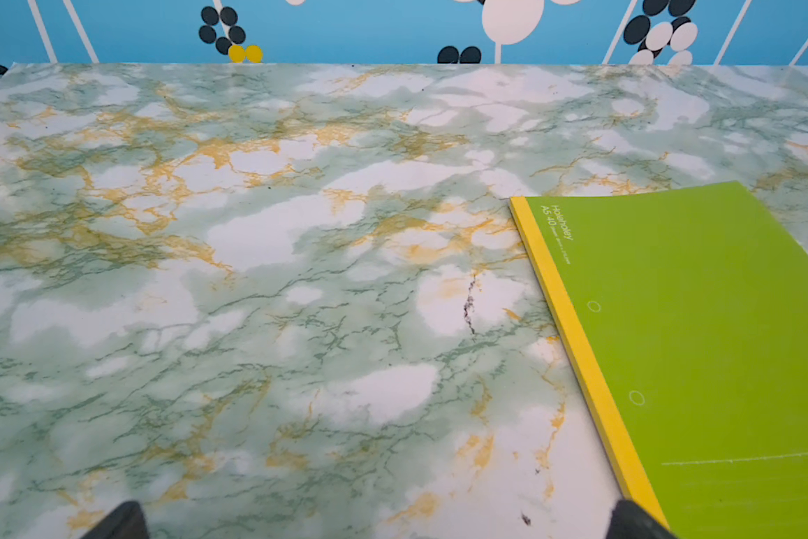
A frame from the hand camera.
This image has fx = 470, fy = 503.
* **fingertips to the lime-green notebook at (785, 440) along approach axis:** 8 centimetres.
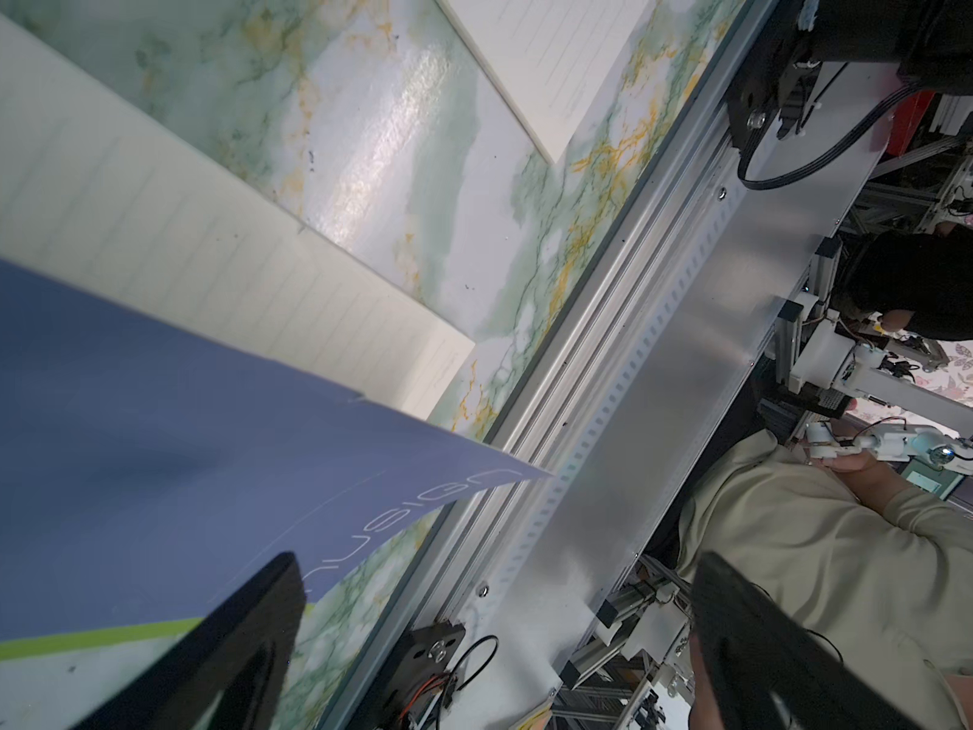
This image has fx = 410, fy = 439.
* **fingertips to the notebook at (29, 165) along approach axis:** 3 centimetres.
